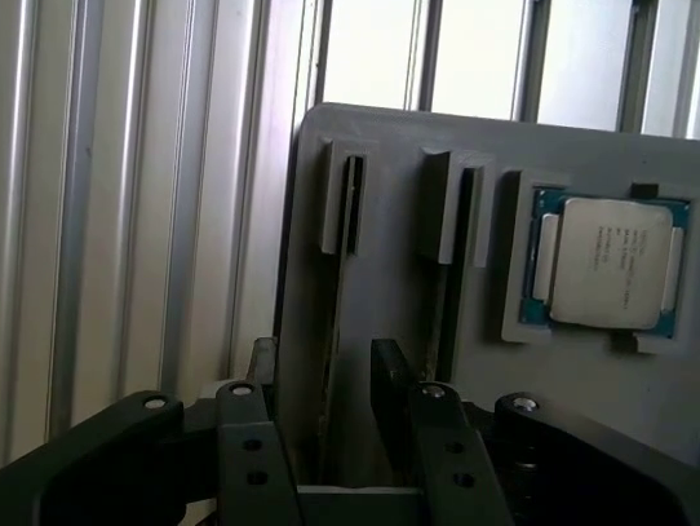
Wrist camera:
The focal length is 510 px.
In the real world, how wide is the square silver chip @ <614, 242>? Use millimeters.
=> Close to 37 mm.
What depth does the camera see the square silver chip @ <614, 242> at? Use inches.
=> Estimated at 6.5 in.
